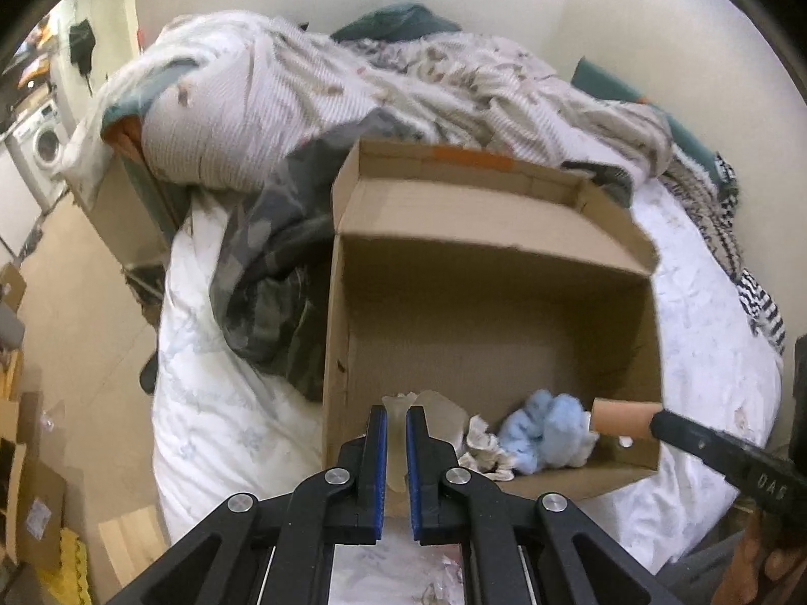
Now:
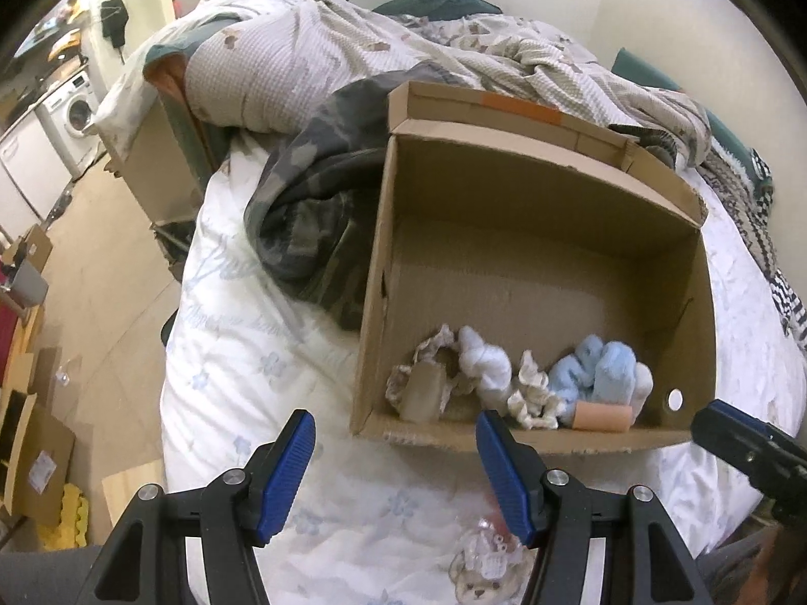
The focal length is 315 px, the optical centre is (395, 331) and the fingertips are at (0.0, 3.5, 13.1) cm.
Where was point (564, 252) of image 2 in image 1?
[513, 307]
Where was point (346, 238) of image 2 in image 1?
[305, 319]
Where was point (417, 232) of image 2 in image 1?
[371, 305]
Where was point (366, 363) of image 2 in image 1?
[330, 436]
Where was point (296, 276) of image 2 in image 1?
[262, 359]
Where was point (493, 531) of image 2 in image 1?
[456, 566]
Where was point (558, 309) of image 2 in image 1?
[507, 364]
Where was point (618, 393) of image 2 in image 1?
[566, 443]
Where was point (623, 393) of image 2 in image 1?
[571, 443]
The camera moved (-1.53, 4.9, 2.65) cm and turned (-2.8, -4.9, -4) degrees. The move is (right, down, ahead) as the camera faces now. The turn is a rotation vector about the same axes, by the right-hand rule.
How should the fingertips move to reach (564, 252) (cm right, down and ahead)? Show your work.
Match in image 1: (513, 307)
Lens distortion: too large to triangulate
Depth by eye ≈ 27.6 cm
Right of the camera ≈ 16.9 cm
Down from the camera ≈ -7.9 cm
Offset = (right, down, depth) - fingertips = (16.9, -7.9, 27.6) - (0.0, 3.5, 13.1) = (16.9, -11.4, 14.5) cm
If I closed now, would that point be between the fingertips? no
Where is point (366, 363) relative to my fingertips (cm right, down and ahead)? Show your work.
Match in image 1: (330, 436)
Lens distortion: too large to triangulate
Depth by eye ≈ 16.5 cm
Right of the camera = (x - centre x) × depth / focal length = (366 - 395) × 16.5 / 315 = -1.5 cm
Down from the camera = (y - centre y) × depth / focal length = (363 - 331) × 16.5 / 315 = 1.7 cm
Offset = (right, down, depth) - fingertips = (-1.5, 1.7, 16.5) - (0.0, 3.5, 13.1) = (-1.5, -1.8, 3.4) cm
If I closed now, would that point be between the fingertips? no
